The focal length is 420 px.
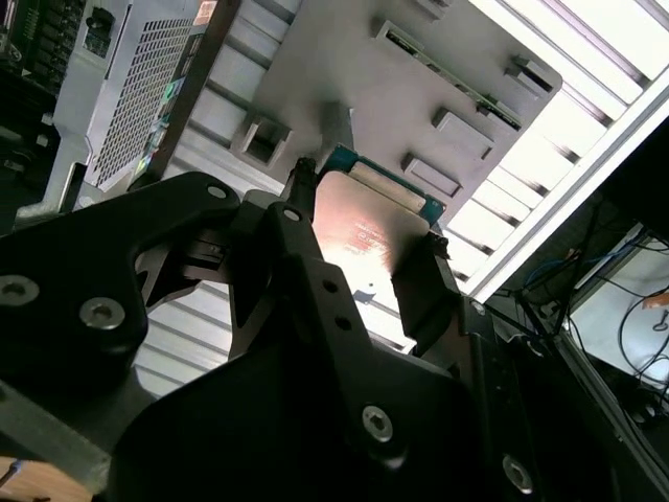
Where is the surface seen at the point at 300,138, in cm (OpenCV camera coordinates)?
(-2.9, -9.9, 37.1)

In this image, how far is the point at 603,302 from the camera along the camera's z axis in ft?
4.394

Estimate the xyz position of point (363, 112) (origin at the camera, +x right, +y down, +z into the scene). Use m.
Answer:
(0.027, -0.118, 0.359)

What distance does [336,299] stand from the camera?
82mm

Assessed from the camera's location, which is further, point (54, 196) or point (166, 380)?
point (166, 380)

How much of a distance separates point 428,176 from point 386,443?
13.44 inches

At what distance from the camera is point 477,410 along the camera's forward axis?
0.077 meters

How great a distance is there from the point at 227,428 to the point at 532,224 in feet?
1.397

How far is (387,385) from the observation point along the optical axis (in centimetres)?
7.0

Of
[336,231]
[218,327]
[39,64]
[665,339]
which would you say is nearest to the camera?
[336,231]

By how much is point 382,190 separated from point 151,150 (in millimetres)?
276

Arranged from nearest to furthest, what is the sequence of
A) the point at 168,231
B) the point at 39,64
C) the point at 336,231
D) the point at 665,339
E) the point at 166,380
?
the point at 168,231, the point at 336,231, the point at 39,64, the point at 166,380, the point at 665,339

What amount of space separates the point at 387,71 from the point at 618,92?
0.205 m

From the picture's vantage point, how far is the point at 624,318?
137.6 centimetres

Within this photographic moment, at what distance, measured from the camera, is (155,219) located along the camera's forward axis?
0.287ft

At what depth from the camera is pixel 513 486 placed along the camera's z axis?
0.064 m

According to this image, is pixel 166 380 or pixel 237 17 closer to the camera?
pixel 237 17

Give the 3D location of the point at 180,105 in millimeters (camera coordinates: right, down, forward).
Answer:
(-127, -120, 344)

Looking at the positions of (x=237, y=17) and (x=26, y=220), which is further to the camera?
(x=237, y=17)

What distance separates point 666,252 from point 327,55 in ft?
4.482

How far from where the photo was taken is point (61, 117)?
0.650 feet

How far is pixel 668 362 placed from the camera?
1.490 meters

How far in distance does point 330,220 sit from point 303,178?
17 mm
